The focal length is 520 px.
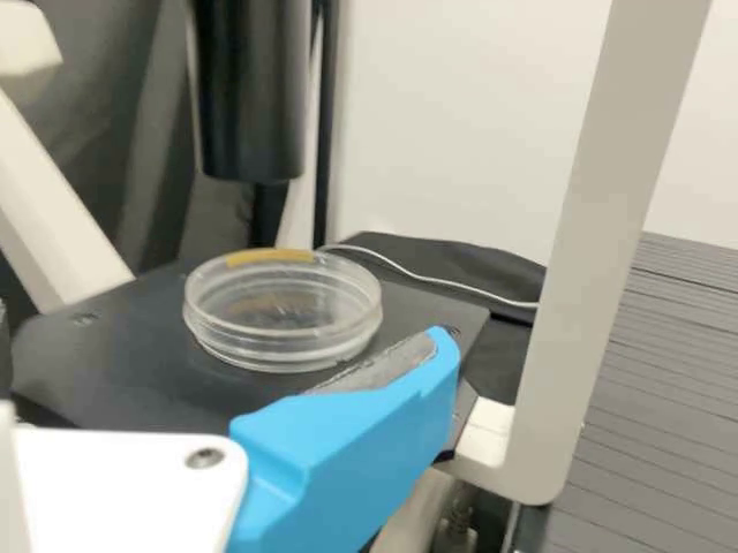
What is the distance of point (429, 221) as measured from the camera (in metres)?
0.818

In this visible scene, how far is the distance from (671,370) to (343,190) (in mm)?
633

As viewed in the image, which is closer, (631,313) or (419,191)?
(631,313)

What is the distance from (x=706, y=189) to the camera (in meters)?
0.644

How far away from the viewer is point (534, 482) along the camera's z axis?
0.512 feet

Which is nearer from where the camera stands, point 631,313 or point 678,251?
point 631,313

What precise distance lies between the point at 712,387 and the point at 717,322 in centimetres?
11.6

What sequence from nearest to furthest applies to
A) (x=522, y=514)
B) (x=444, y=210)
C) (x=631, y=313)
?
(x=522, y=514), (x=631, y=313), (x=444, y=210)

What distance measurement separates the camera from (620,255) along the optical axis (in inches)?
4.91

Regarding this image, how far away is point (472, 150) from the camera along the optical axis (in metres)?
0.760

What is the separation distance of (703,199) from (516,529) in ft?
2.069

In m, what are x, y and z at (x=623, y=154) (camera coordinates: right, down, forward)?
(0.057, -0.027, 0.118)

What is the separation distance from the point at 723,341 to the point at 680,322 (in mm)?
30

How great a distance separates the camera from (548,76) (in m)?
0.691

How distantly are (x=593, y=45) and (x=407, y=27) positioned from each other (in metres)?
0.252

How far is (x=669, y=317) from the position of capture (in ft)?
1.250

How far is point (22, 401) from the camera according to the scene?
0.178 metres

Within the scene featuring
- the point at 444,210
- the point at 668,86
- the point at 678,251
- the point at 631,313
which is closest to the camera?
the point at 668,86

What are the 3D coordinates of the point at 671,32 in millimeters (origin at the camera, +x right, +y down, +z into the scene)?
(63, -51, 108)

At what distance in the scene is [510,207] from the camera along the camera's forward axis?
0.759 meters

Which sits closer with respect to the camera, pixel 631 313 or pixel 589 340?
pixel 589 340

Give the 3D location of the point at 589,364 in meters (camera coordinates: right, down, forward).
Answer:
(0.058, 0.023, 0.137)

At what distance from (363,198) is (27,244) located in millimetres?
626
